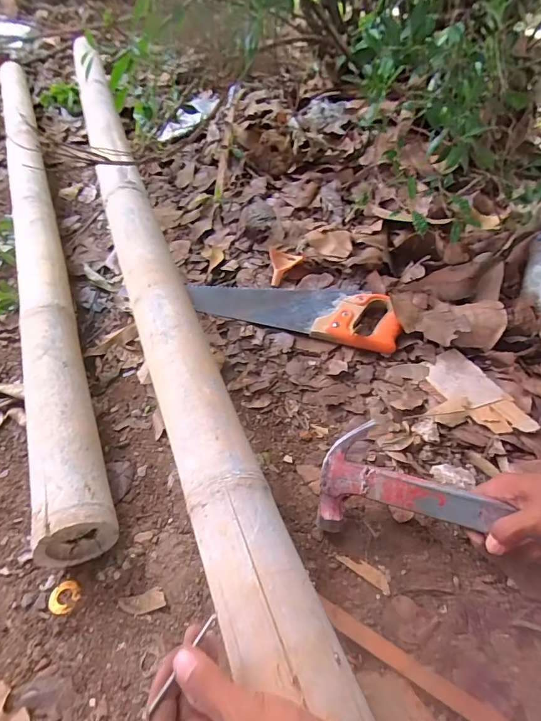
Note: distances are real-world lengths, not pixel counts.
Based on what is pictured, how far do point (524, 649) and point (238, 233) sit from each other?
2.314 feet

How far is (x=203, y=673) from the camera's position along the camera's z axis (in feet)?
0.817

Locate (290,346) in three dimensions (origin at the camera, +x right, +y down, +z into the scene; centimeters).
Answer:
(3.0, -2.1, 63.4)

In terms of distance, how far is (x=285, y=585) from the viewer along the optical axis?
1.052 feet

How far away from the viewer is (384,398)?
1.875 ft

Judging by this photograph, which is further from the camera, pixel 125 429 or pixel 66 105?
pixel 66 105

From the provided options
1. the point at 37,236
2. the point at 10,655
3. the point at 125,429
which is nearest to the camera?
the point at 10,655

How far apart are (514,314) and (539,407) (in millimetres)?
141

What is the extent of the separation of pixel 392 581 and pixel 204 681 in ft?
0.831

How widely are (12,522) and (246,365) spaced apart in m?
0.364

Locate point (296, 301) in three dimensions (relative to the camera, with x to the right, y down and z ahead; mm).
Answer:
(41, -96, 676)

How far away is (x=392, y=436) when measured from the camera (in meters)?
0.528

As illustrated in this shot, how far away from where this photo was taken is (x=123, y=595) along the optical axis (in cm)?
41.2

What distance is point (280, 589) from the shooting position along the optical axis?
0.315m

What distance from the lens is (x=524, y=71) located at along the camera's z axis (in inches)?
32.19

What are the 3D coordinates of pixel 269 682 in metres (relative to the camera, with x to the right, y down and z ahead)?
(-0.001, 0.224, 0.282)

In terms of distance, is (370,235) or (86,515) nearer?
(86,515)

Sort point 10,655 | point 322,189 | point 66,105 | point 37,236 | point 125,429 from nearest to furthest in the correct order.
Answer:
point 10,655, point 125,429, point 37,236, point 322,189, point 66,105

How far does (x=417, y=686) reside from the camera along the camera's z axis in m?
0.372

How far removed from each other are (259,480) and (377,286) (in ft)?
1.371

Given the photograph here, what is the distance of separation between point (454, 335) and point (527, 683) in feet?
1.280

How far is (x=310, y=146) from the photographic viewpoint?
2.848 feet

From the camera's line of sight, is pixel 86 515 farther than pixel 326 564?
No
